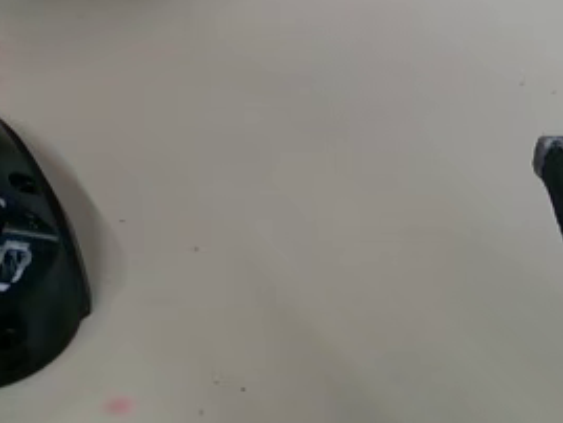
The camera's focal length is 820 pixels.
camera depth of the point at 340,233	10.4 in
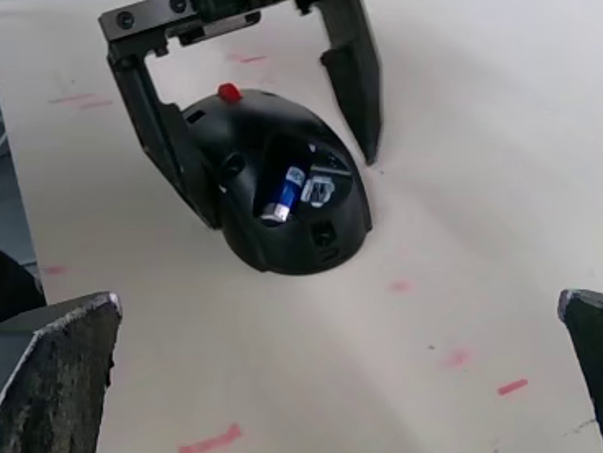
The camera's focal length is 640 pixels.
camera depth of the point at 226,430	7.6 in
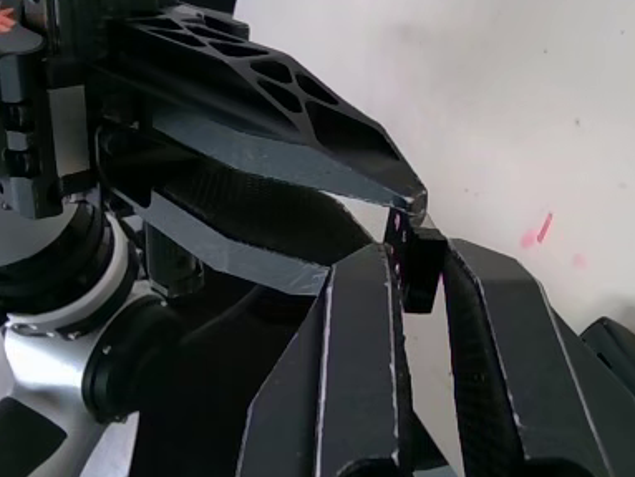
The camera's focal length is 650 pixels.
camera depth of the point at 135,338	12.4 in
